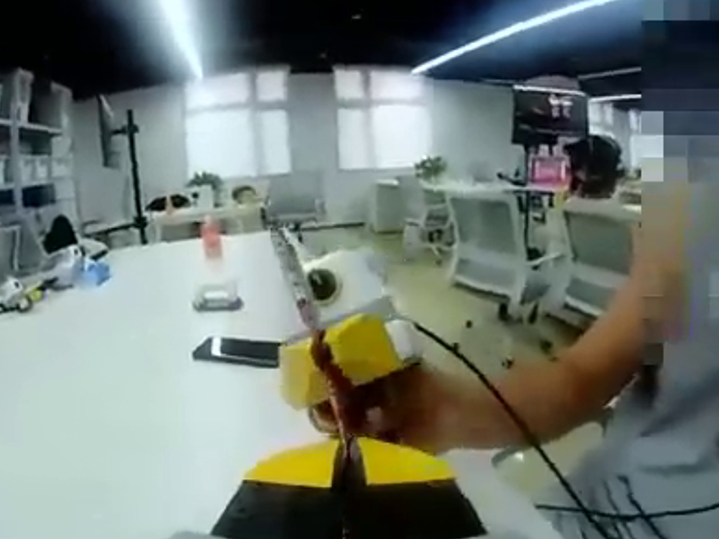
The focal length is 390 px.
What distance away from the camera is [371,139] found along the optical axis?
16.450 feet

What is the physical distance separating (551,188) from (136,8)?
12.126ft

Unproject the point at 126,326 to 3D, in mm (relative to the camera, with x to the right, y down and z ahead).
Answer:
(-503, 126, 732)

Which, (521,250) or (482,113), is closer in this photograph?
(521,250)

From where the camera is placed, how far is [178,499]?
1.044ft

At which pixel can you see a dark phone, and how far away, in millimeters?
(238, 352), 630 millimeters

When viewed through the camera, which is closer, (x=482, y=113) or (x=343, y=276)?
(x=343, y=276)

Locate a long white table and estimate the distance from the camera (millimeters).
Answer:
(97, 406), 455 millimeters

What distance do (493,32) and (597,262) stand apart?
3.249 meters

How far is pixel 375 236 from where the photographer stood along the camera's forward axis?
4.796 m

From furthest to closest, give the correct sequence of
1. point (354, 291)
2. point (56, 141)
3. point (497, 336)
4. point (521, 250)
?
point (56, 141), point (497, 336), point (521, 250), point (354, 291)

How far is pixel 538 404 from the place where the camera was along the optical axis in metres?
0.309

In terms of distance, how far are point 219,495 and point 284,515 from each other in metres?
0.343

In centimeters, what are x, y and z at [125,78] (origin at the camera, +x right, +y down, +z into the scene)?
(-303.7, -243.7, 393.3)

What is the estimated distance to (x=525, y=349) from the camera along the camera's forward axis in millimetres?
2003

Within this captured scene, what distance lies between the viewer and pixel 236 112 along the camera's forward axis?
451.3cm

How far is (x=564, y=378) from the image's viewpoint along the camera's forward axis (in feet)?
1.082

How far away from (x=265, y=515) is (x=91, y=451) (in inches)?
18.45

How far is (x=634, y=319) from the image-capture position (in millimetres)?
312

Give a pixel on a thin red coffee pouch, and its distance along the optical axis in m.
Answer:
[332, 376], 0.137 m
